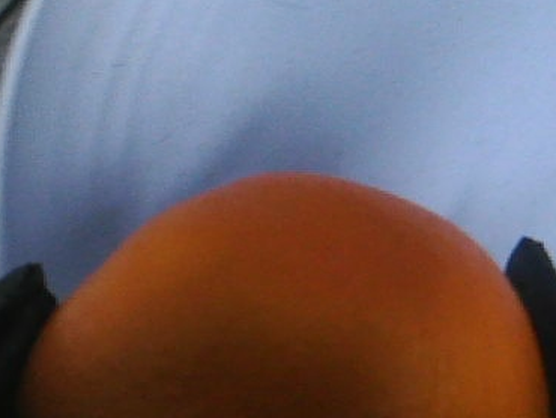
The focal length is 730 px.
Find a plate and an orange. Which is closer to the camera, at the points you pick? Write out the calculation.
Plate: pixel (514, 35), depth ~ 18.9 cm
Orange: pixel (293, 373), depth ~ 8.0 cm
Comparison: 8.0 < 18.9
Answer: orange
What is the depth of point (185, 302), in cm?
8.5
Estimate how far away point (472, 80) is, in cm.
18.7
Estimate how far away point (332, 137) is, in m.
0.185
